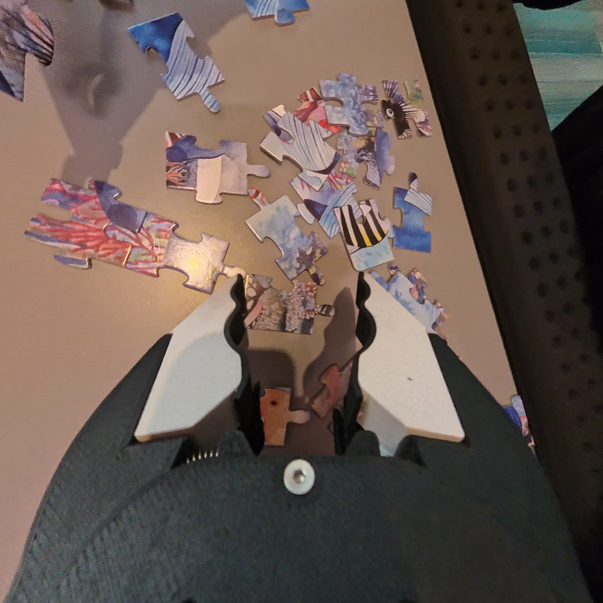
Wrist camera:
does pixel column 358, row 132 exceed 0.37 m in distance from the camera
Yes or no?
No
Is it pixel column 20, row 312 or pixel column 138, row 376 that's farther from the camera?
Pixel column 20, row 312
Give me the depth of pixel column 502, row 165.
0.199 m
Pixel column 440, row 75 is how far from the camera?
0.203 m
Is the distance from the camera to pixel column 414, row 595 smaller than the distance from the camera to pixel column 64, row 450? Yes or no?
Yes
